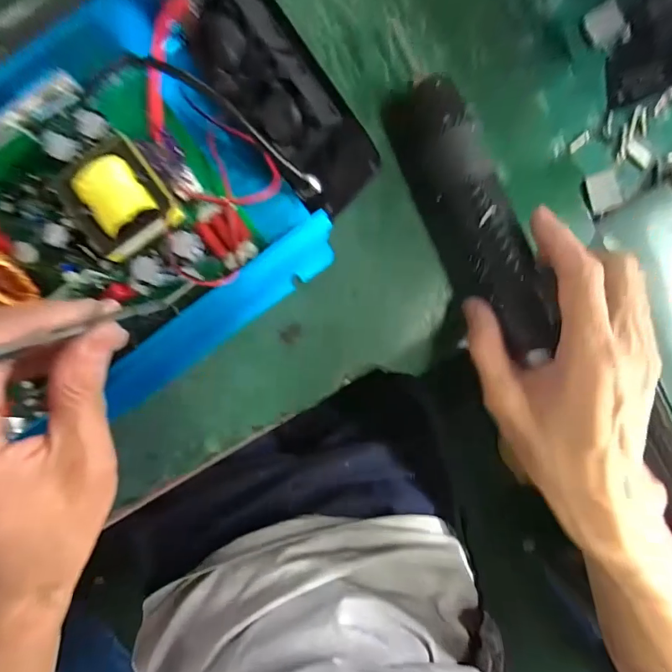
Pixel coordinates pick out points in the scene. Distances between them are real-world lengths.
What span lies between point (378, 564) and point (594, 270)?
0.30 meters

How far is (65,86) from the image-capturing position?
0.22 m

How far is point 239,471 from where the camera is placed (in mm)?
437

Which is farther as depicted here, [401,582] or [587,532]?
[401,582]

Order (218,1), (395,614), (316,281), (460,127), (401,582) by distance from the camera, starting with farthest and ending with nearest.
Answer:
(401,582), (395,614), (316,281), (460,127), (218,1)

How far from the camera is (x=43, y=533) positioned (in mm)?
155

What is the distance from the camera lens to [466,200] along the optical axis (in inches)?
9.16

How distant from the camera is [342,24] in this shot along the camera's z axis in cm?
25.7

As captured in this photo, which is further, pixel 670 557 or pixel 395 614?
pixel 395 614

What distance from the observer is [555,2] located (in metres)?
0.26

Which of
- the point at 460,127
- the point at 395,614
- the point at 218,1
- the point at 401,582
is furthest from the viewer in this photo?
the point at 401,582

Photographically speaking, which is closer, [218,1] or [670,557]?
[218,1]

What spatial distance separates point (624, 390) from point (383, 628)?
0.26m

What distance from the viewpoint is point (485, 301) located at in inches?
9.55

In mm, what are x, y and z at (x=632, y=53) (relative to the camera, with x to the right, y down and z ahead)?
(161, -151, 236)

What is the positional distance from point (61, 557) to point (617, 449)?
0.26 m

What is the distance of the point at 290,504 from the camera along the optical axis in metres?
0.43

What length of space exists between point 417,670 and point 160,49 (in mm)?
423

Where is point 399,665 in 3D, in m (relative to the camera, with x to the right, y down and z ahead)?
(0.047, 0.245, 0.286)

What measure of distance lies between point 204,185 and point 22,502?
0.18m

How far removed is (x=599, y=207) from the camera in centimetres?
27.0

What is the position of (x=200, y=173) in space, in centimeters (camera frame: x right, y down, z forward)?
(-7.7, -9.0, 23.9)

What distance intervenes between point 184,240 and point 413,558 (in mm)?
340
